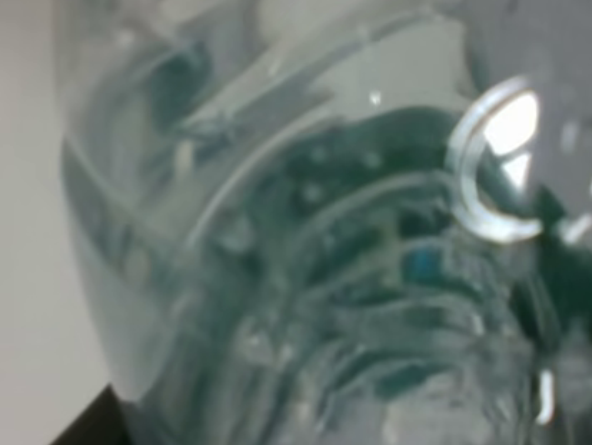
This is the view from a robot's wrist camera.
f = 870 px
How much distance separates the camera from the point at (x=40, y=315) (cm)? Round it.
22 centimetres

Okay, the point at (x=12, y=245) versus the point at (x=95, y=441): which one's closer to the camera?
the point at (x=95, y=441)

How far from the camera would you say the point at (x=10, y=37) is (cm)? Round it.
20 centimetres

Distance of the point at (x=12, y=245) relative to the point at (x=40, y=315) (cm)? Round it.
2 centimetres

